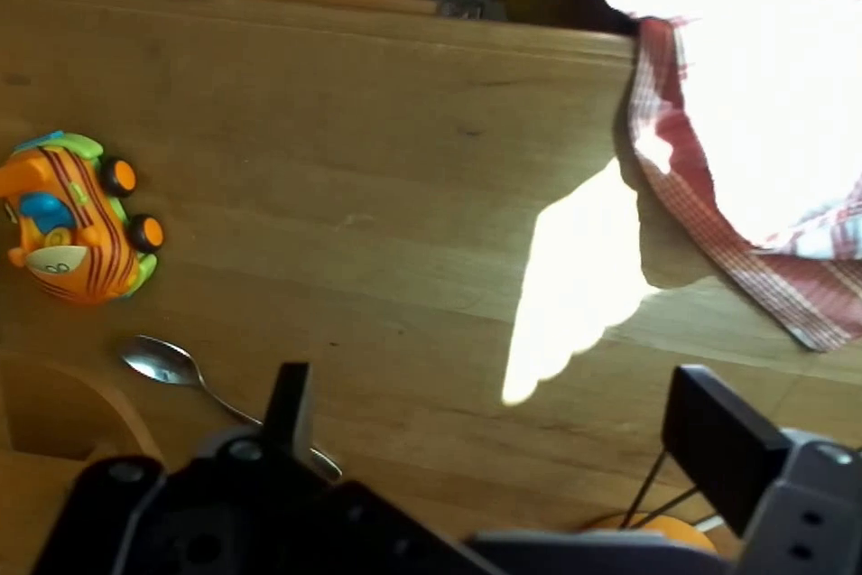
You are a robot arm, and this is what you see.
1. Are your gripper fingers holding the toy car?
No, they aren't.
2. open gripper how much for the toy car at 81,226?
The toy car at 81,226 has a width of 0.096 meters.
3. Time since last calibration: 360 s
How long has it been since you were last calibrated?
360 seconds
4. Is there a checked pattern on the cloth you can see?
Yes, it's checked.
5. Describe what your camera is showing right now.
A wooden surface holds an orange toy car, a metal spoon and a red and white checked cloth in bright sunlight, with the black gripper fingers in the foreground.
